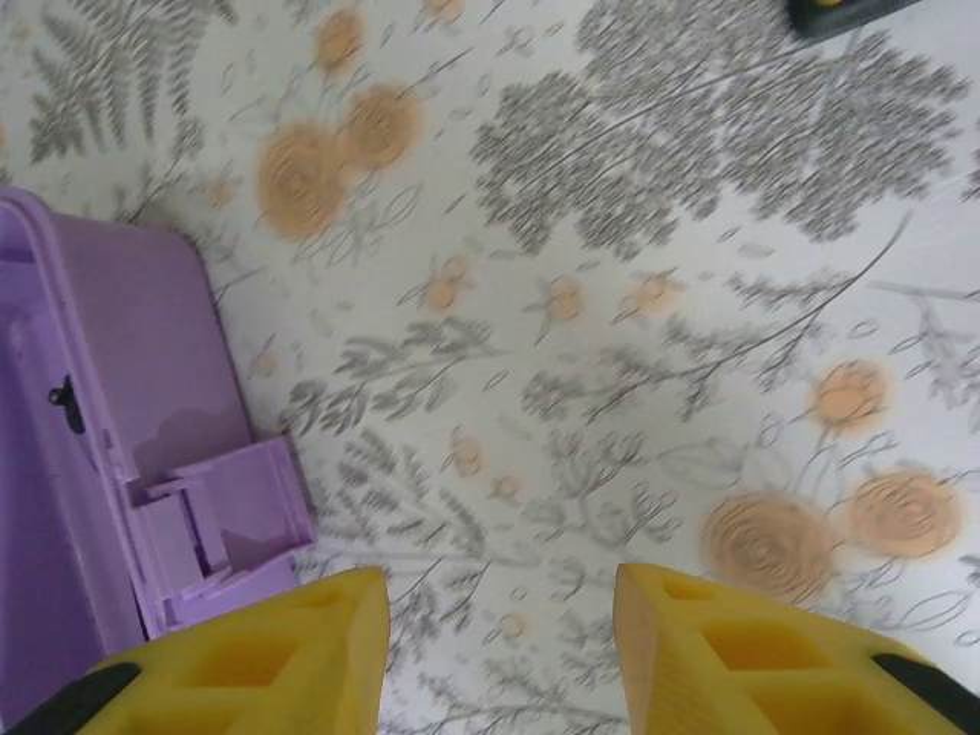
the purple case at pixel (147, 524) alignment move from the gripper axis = 114 millimetres left and 57 millimetres down
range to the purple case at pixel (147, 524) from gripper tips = 153 millimetres
